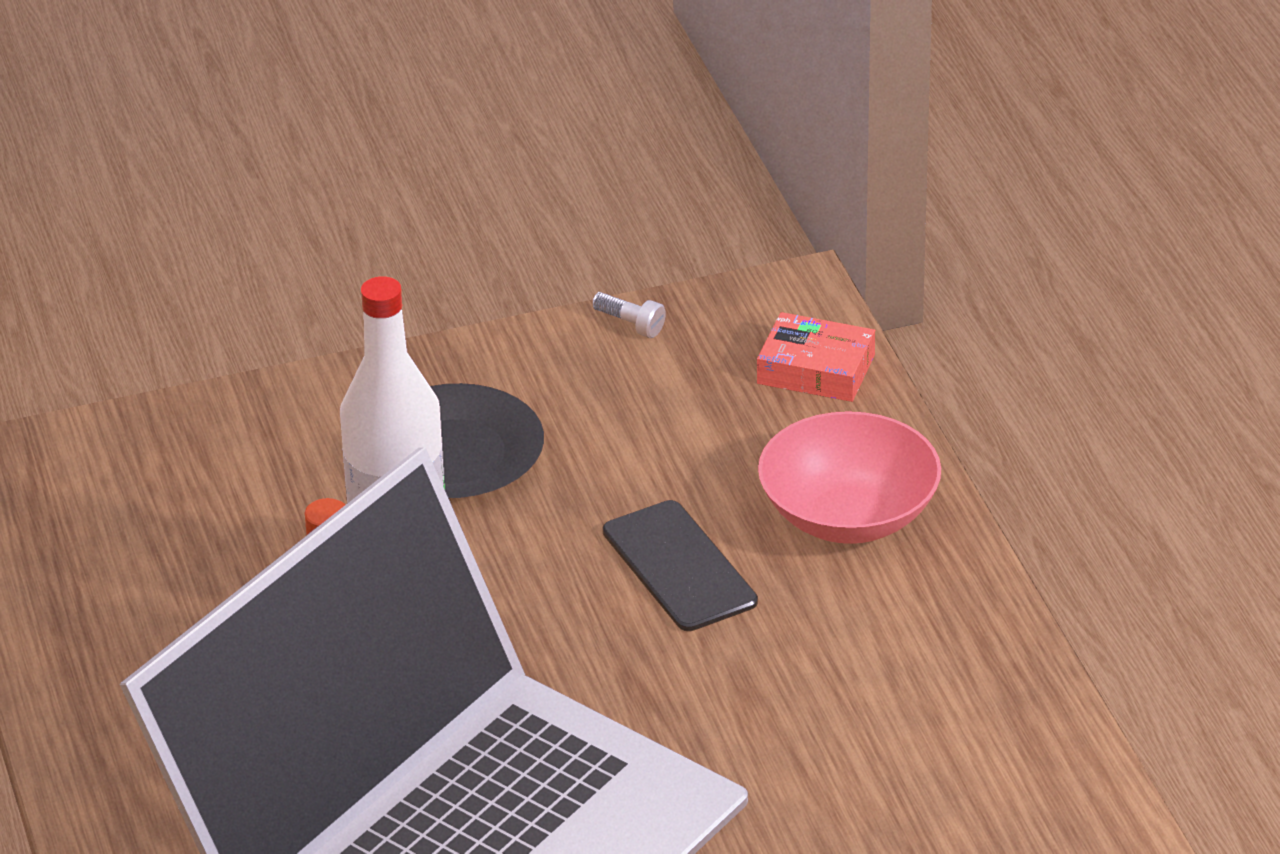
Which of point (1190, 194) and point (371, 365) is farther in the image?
point (1190, 194)

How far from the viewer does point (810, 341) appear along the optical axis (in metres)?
3.62

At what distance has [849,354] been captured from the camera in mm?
3605

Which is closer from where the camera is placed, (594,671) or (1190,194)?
(594,671)

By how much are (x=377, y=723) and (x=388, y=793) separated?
2.10 inches

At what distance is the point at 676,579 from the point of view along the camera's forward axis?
3417 millimetres

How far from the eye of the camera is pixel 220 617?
3117 millimetres

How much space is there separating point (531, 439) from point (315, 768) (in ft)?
1.52

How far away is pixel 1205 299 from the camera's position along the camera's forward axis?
4.91 metres

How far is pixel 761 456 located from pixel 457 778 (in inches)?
16.06

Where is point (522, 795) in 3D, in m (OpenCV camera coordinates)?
(-0.087, 0.274, 3.223)

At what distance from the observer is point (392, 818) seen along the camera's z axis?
10.520 ft

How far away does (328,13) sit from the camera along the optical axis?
5.40m

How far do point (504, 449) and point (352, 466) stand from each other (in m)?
0.27

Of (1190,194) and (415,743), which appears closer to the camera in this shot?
(415,743)

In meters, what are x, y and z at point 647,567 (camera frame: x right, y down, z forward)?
(0.006, 0.111, 3.429)

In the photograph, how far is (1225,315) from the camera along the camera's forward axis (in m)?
4.88
